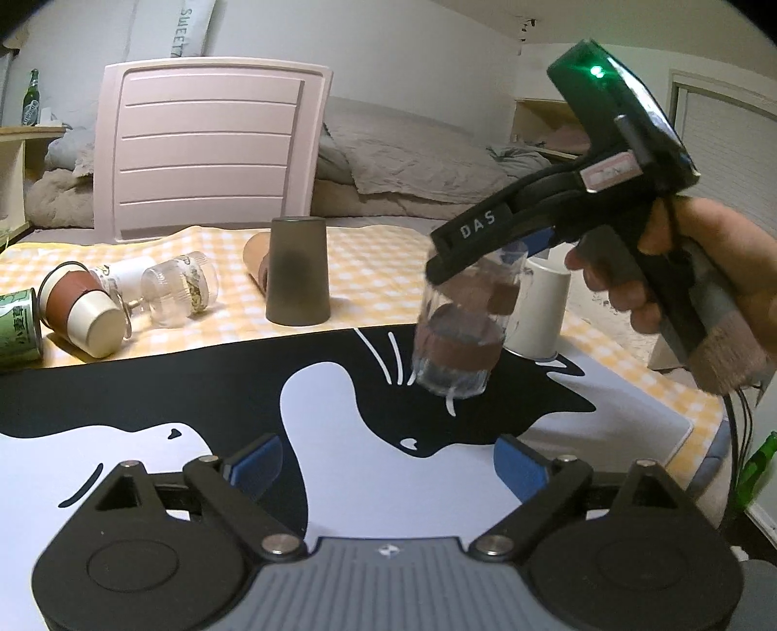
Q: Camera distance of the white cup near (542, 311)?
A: Approx. 14.8 inches.
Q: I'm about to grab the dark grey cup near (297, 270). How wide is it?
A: Approx. 2.7 inches.
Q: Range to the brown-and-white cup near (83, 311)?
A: Approx. 10.1 inches.
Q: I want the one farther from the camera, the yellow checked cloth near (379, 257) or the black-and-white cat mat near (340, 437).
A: The yellow checked cloth.
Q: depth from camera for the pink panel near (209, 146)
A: Approx. 23.9 inches.
